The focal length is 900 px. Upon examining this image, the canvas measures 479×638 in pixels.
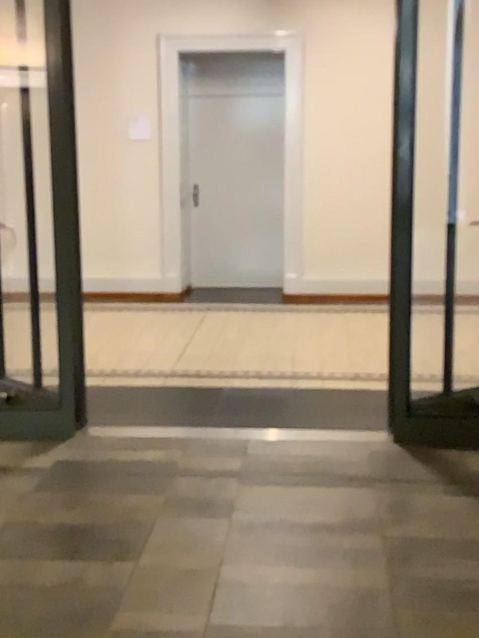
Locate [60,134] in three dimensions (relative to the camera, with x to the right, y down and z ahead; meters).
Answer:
(-0.90, -0.92, 4.47)

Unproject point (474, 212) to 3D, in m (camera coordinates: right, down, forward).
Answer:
(1.27, -0.58, 4.81)

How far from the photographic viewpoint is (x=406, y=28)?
168 inches

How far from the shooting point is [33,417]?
4.81 metres

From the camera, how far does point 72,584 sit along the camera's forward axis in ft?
10.4

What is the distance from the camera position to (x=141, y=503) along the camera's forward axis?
3868mm

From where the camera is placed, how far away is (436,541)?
137 inches

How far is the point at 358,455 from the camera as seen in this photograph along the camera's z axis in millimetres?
4383

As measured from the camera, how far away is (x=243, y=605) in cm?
303

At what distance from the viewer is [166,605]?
9.96 feet

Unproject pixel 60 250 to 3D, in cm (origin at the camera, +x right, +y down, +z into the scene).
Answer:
(-90, -35, 452)

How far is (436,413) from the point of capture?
4712mm
